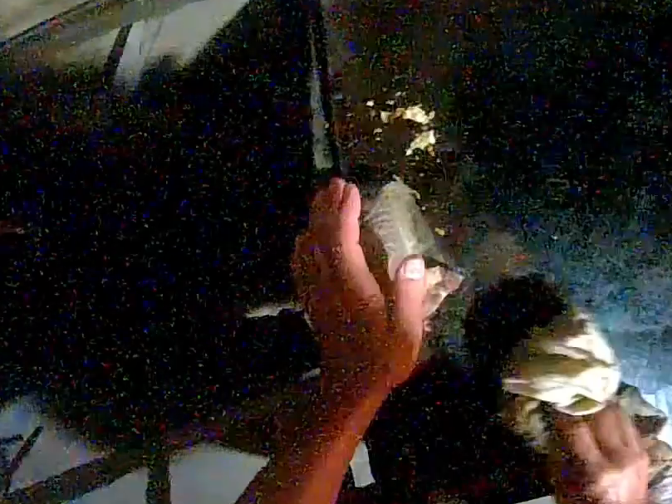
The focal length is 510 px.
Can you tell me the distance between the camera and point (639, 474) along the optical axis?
0.365 meters

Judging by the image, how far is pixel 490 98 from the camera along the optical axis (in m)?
0.453

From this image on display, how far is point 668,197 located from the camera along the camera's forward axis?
0.444 m

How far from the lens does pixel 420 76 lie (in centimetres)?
46.0

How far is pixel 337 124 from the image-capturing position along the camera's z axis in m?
0.472

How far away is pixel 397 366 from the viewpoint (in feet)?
1.253
